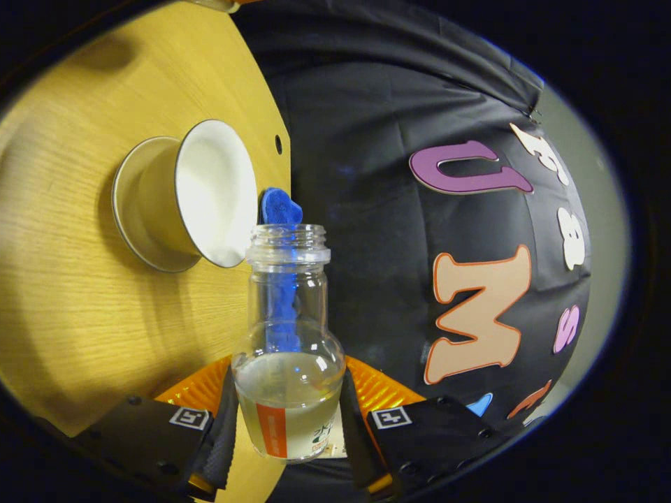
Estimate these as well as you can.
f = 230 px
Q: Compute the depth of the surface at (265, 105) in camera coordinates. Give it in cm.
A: about 39.2 centimeters
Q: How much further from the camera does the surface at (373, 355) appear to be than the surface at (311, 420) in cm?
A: about 41.2 centimeters
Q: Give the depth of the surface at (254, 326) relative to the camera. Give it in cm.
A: about 9.6 centimeters
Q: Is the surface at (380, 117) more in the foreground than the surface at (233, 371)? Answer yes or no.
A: no
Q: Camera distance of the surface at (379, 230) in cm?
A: about 54.2 centimeters
